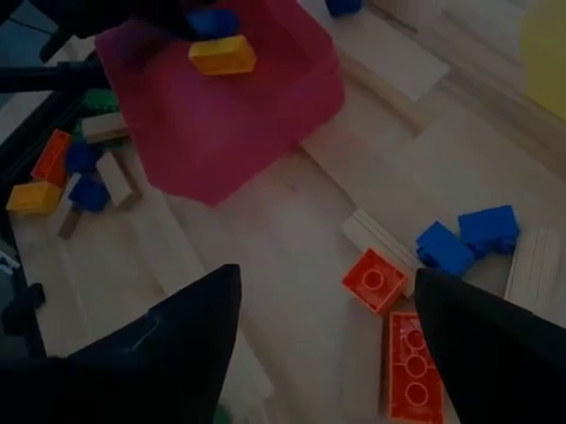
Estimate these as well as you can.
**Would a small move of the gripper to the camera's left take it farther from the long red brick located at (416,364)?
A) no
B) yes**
B)

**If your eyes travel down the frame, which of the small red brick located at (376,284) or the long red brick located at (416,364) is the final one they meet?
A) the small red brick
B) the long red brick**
B)

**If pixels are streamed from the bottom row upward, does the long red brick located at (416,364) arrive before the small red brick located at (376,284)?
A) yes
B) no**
A)

